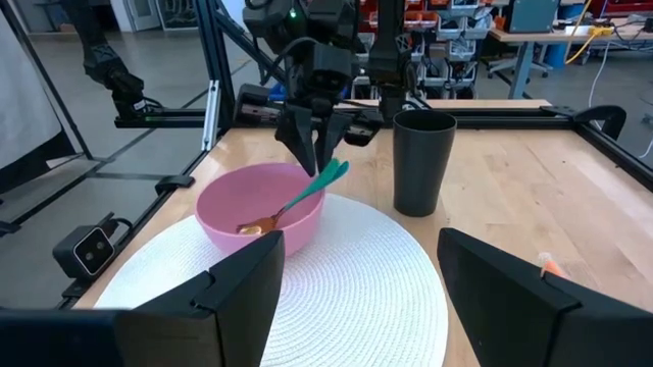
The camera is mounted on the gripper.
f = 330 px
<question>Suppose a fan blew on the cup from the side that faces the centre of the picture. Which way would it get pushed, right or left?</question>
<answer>right</answer>
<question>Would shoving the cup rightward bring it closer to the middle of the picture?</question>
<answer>no</answer>
